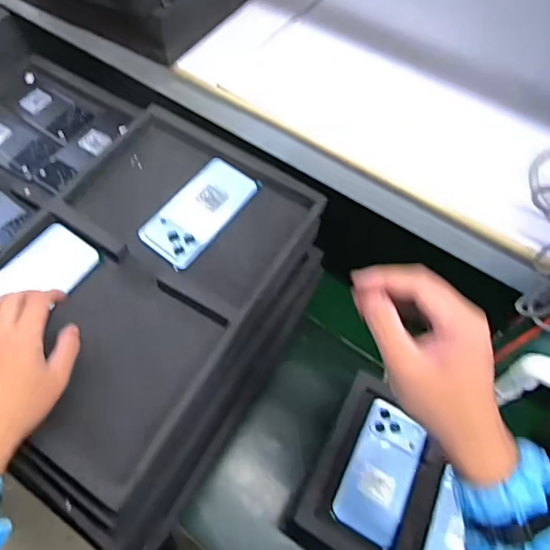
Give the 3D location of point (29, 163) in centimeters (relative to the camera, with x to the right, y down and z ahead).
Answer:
(-37.0, -16.8, 64.4)

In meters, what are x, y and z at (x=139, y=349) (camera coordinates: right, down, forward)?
(-0.144, 0.075, 0.482)

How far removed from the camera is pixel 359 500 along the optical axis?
641mm

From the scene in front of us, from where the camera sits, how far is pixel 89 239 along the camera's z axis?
54.6 cm

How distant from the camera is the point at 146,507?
1.602ft

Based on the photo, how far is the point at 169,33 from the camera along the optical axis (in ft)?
1.744

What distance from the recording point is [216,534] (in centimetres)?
71.3

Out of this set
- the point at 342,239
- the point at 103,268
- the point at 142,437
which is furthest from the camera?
the point at 342,239

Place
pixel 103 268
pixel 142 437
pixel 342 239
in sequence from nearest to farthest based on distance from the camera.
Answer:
pixel 142 437, pixel 103 268, pixel 342 239

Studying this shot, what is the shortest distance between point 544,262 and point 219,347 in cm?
33.4

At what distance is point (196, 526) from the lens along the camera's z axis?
708mm

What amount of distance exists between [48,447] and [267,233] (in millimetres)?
345

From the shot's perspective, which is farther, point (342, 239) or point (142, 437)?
point (342, 239)

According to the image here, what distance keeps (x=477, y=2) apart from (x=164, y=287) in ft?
2.474

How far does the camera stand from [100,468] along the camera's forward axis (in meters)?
0.426

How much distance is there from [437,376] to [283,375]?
1.694 ft

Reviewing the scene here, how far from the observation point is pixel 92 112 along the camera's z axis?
695 mm

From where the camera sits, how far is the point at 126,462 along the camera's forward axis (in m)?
0.436

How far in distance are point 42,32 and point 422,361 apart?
768 millimetres

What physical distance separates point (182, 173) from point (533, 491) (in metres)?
0.503

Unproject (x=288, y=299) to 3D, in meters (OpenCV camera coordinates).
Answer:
(0.015, 0.030, 0.644)

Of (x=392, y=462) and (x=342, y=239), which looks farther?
(x=342, y=239)

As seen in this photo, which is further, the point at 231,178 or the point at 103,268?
the point at 231,178
